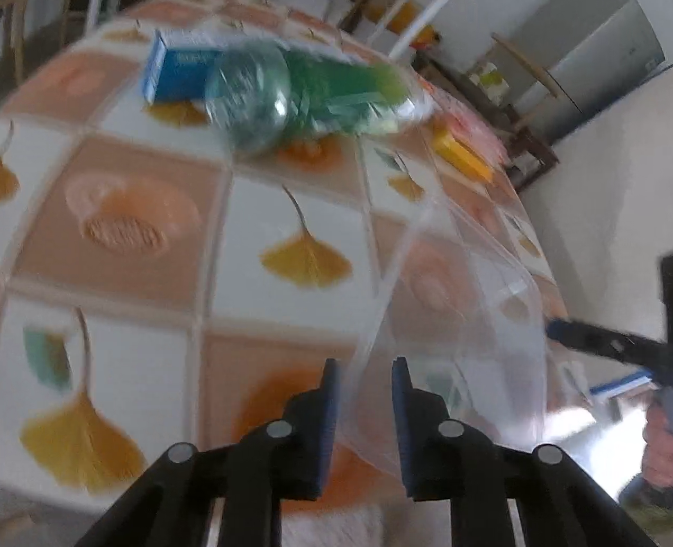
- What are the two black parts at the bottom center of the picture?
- Gripper fingers
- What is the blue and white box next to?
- The blue and white box is next to the green bottle.
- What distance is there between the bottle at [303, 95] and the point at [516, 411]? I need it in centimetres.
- 24.5 centimetres
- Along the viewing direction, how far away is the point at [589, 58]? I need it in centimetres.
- 115.7 centimetres
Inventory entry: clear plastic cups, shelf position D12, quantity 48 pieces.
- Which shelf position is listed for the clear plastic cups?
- The clear plastic cups are listed at shelf position D12.
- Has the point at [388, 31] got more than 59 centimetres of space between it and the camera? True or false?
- True
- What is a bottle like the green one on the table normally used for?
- Holding a liquid
